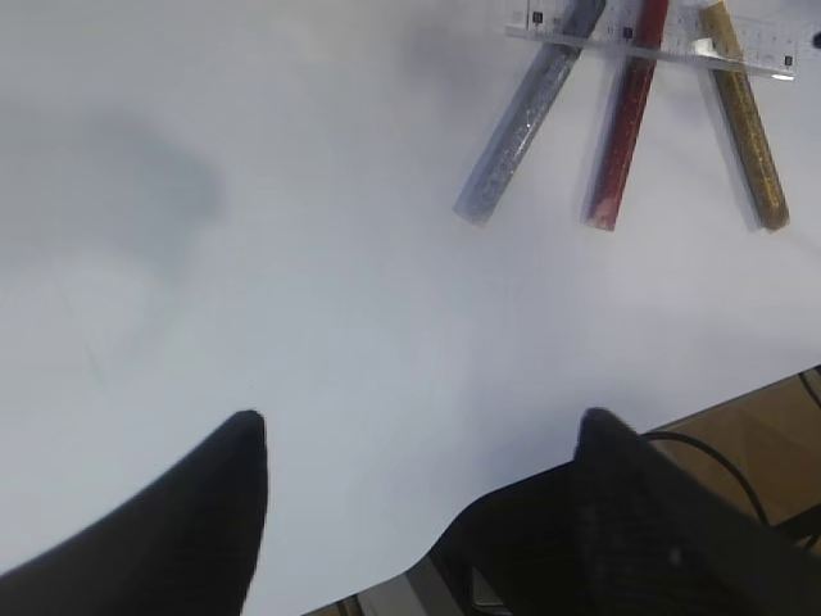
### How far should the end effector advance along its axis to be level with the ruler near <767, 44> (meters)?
0.287m

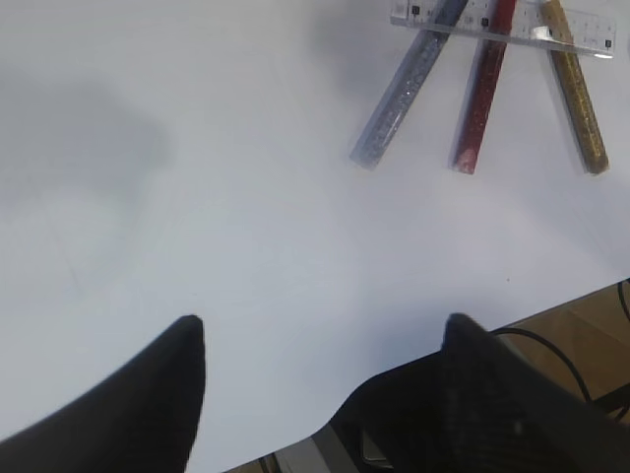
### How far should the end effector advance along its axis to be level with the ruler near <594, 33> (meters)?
0.272m

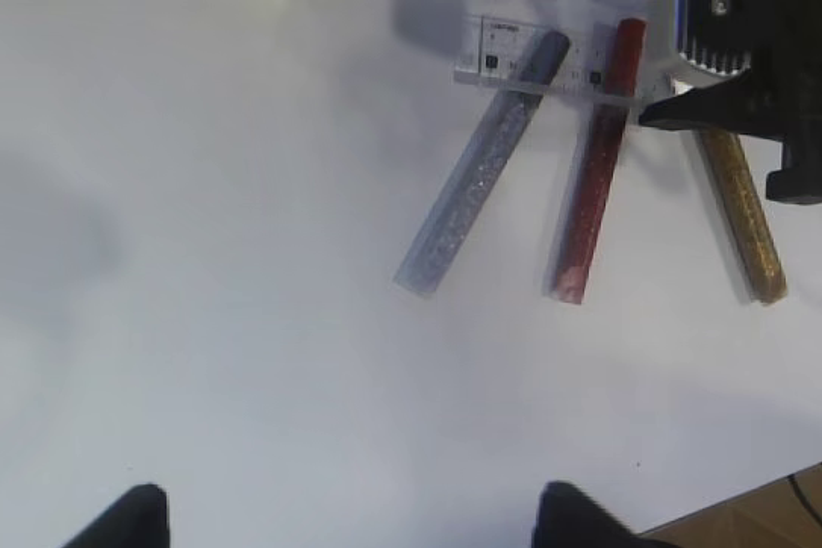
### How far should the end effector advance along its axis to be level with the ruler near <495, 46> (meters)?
0.258m

